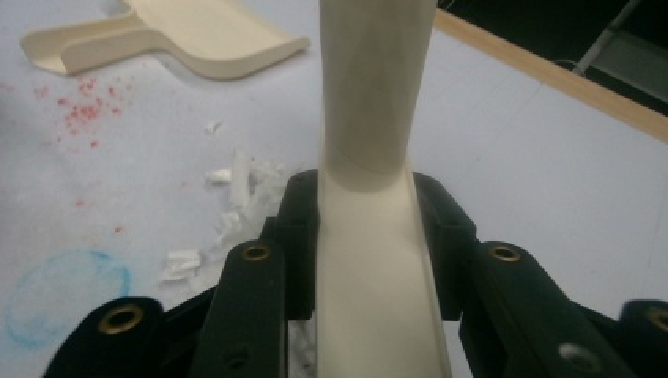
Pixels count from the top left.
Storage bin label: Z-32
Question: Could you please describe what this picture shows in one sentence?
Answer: A black gripper holds a long cream-coloured object above a pale tabletop with white scraps, red crumbs, a blue ring-shaped mark and a cream dustpan on it.

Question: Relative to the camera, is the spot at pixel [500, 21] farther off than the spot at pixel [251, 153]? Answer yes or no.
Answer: yes

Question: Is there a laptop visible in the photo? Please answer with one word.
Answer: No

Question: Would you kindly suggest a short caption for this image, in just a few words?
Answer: Gripper at work on a messy table

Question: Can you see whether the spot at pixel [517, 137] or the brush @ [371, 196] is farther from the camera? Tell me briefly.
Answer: Farther: the spot at pixel [517, 137]

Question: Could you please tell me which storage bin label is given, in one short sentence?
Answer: The storage bin label is Z-32.

